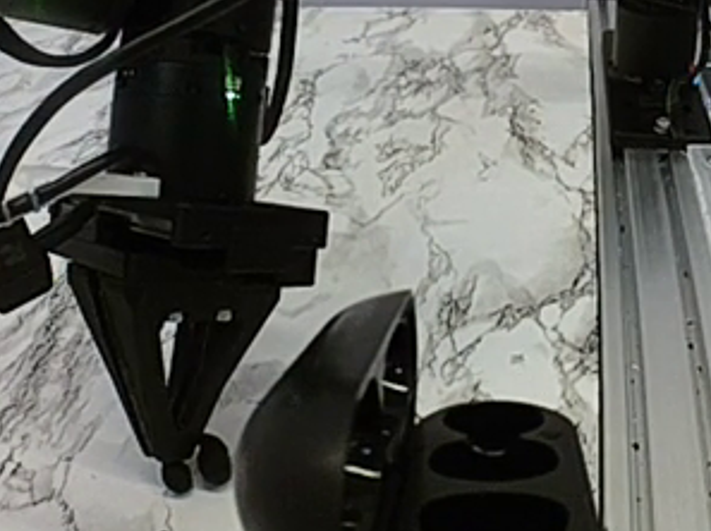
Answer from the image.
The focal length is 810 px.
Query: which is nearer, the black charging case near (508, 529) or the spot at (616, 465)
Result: The black charging case near (508, 529).
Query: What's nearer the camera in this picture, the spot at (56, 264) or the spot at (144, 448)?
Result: It looks like the spot at (144, 448) is nearer.
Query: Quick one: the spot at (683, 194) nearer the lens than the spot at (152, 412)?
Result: no
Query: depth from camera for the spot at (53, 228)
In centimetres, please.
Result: Somewhere near 25.1cm.
